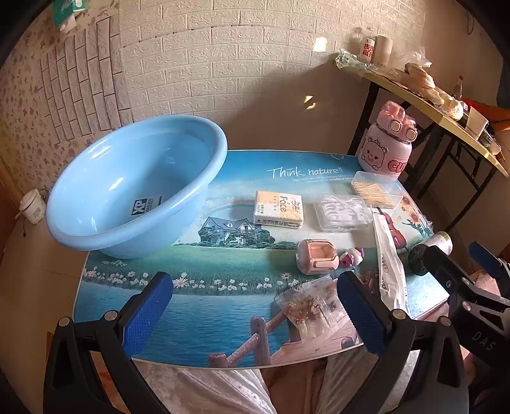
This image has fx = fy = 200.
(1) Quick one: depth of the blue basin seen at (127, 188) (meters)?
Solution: 0.28 m
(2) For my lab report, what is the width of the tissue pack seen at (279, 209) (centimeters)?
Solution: 6 cm
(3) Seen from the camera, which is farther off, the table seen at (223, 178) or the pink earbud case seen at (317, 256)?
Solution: The table
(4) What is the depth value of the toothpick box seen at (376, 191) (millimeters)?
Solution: 306 mm
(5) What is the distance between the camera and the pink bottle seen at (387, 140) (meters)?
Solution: 0.28 m
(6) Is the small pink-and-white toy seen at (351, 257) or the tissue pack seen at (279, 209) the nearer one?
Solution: The small pink-and-white toy
